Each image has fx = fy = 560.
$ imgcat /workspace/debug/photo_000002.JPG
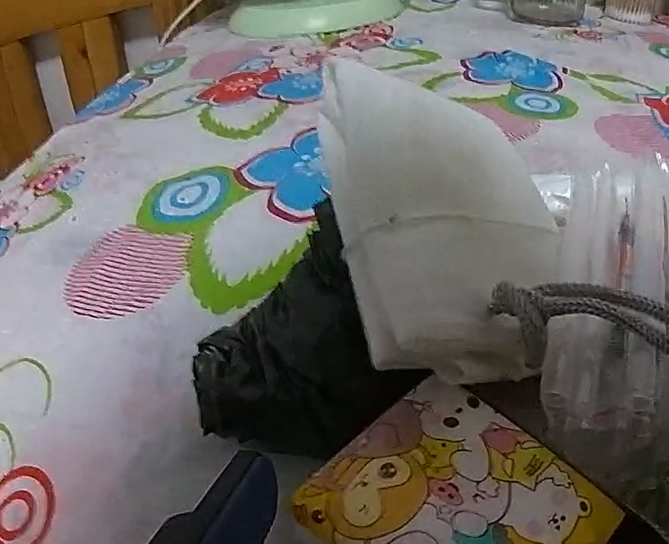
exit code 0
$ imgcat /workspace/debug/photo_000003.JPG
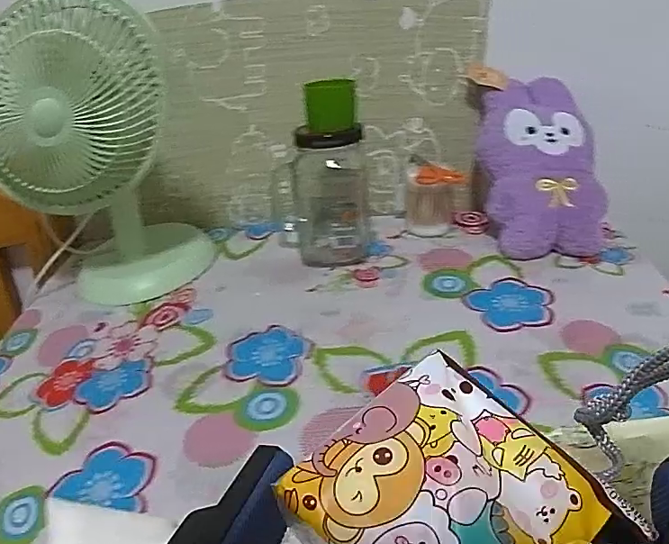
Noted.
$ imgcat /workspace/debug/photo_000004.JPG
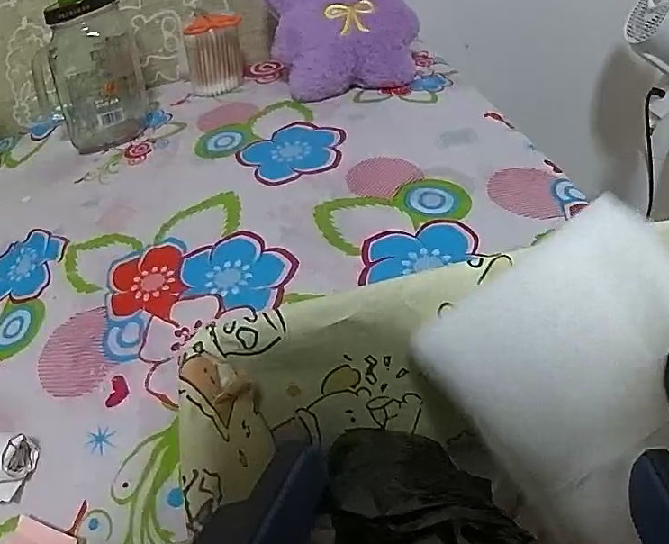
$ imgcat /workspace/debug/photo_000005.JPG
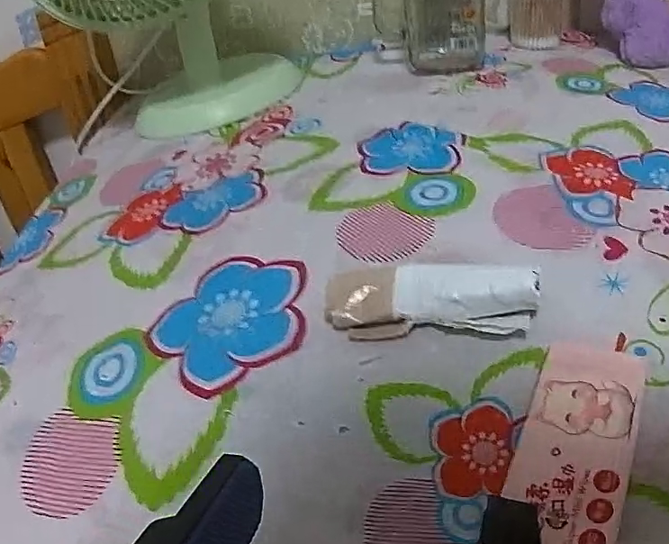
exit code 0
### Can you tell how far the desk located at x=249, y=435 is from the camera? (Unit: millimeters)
around 211 mm

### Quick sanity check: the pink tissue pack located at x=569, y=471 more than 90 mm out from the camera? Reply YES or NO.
YES

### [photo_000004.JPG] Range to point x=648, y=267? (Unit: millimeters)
around 126 mm

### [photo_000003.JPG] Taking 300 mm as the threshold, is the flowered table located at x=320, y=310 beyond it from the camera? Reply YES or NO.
YES

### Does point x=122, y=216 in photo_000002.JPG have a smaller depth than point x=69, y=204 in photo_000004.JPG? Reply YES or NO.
YES

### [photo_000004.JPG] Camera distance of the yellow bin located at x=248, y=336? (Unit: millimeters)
around 143 mm

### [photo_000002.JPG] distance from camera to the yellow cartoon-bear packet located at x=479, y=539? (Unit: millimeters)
around 92 mm

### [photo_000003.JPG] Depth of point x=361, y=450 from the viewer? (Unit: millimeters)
around 105 mm

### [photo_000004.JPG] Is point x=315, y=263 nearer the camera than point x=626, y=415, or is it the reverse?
point x=626, y=415

